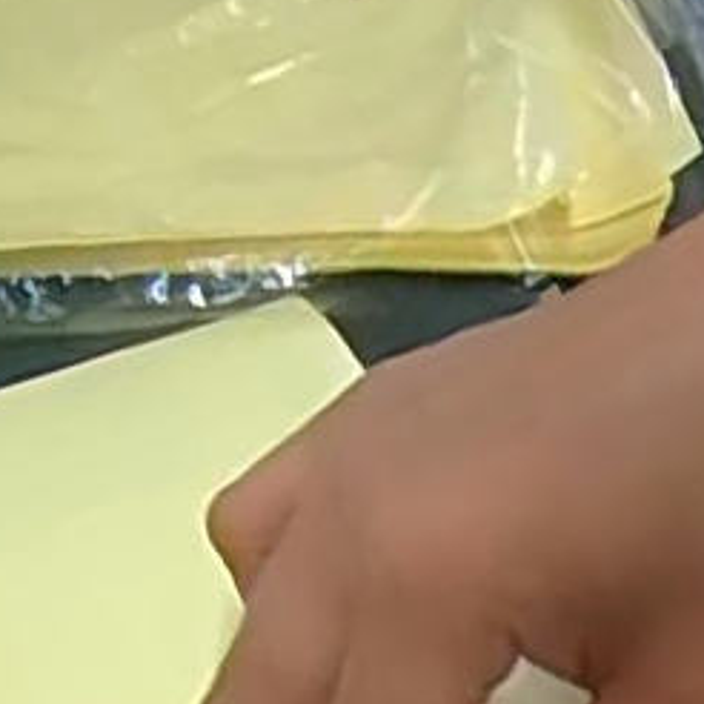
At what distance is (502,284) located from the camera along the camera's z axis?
425 millimetres

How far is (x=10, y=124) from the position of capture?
1.579ft

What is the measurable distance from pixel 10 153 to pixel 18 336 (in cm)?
7.7

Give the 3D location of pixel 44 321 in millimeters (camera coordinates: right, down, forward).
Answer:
(-76, -7, 417)

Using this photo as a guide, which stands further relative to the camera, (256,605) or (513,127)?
(513,127)

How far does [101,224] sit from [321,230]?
0.057m

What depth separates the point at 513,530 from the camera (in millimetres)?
249

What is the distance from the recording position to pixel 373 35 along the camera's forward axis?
512 millimetres

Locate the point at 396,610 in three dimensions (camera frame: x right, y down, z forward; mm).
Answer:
(6, 37, 248)

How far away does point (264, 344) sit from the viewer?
0.419 metres

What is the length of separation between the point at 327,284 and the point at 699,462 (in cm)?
18.4

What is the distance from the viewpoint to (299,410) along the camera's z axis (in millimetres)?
412

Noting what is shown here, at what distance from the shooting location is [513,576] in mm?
248

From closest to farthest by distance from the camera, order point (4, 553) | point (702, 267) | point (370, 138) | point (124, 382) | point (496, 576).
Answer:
1. point (496, 576)
2. point (702, 267)
3. point (4, 553)
4. point (124, 382)
5. point (370, 138)

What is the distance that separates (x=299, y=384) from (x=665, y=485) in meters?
0.172

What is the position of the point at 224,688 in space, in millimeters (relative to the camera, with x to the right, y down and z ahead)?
(-21, 55, 279)

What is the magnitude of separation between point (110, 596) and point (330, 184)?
133 mm

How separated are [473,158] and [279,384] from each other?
3.13 inches

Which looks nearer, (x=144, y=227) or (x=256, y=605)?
(x=256, y=605)

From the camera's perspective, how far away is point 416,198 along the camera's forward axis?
42.5 cm

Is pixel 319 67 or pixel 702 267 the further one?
pixel 319 67

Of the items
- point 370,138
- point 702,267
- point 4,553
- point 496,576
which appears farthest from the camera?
point 370,138

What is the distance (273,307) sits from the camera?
1.391 feet
